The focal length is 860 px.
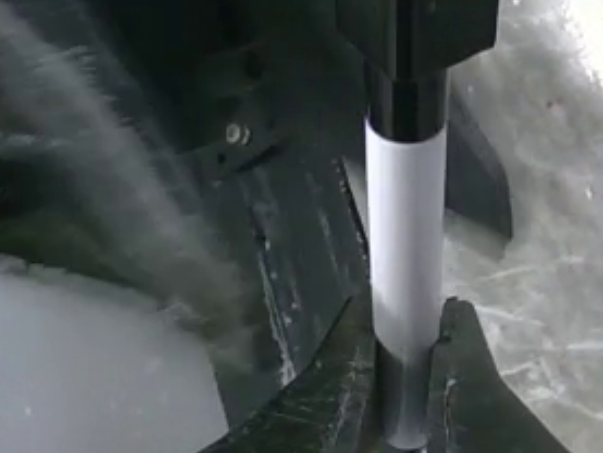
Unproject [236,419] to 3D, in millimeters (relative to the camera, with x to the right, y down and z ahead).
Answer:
(-33, 103, 473)

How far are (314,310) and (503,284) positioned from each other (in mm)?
108

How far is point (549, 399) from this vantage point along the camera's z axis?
0.35m

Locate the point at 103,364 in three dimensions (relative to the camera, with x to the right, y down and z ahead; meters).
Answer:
(-0.119, 0.085, 0.552)

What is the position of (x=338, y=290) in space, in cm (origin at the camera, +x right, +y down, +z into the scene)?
(1.9, 3.2, 43.1)

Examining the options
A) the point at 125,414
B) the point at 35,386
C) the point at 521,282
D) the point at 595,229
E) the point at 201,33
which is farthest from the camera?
the point at 35,386

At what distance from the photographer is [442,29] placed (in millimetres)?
88

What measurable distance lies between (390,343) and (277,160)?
0.35 meters

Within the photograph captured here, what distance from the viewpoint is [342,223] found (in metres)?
0.43

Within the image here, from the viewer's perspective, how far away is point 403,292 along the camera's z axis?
0.11 m

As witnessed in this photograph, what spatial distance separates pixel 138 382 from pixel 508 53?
295 millimetres

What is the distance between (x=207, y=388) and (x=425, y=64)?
0.42m

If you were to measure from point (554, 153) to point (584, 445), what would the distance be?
12.4 centimetres

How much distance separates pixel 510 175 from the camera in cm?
37.2

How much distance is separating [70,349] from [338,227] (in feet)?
0.75

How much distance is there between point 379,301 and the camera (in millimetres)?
116

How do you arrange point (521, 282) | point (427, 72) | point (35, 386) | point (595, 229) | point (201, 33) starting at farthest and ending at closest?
point (35, 386), point (521, 282), point (595, 229), point (201, 33), point (427, 72)

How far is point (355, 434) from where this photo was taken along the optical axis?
0.289ft

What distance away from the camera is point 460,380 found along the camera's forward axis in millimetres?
102

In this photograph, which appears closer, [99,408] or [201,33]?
[201,33]

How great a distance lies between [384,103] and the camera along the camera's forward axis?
9.5 centimetres

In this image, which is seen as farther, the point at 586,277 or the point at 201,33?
the point at 586,277

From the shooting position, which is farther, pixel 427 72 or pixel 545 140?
pixel 545 140
